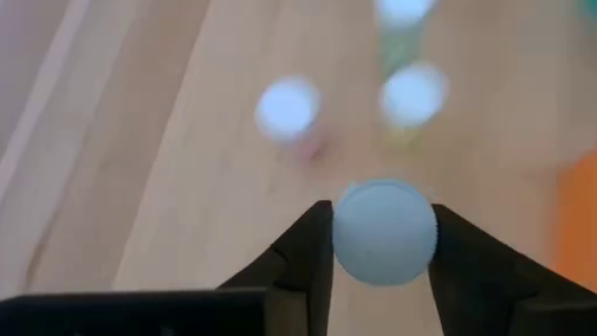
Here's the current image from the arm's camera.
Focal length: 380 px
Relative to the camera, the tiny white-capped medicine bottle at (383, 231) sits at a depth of 0.090 metres.
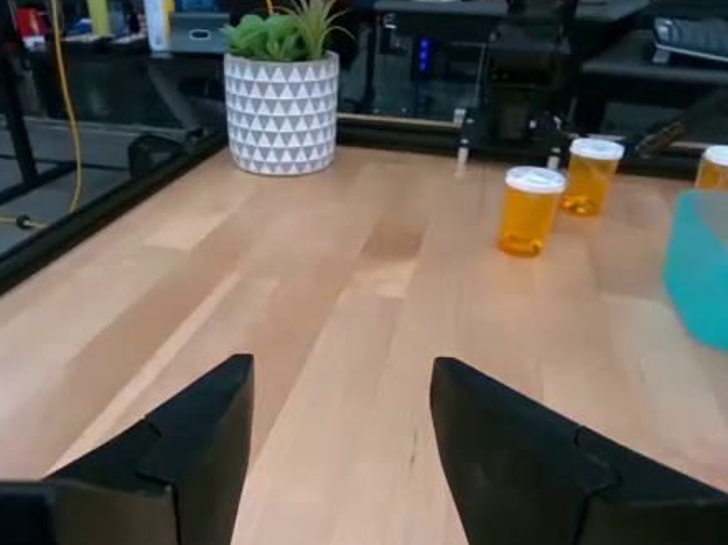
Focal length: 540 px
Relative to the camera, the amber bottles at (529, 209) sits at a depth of 0.439 metres.
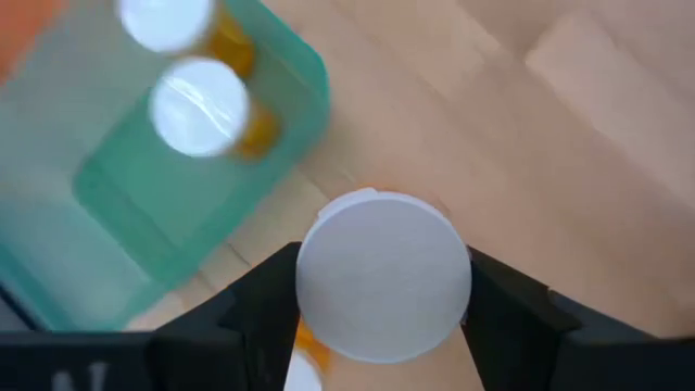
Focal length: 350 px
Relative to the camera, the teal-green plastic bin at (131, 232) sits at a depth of 0.238 metres.
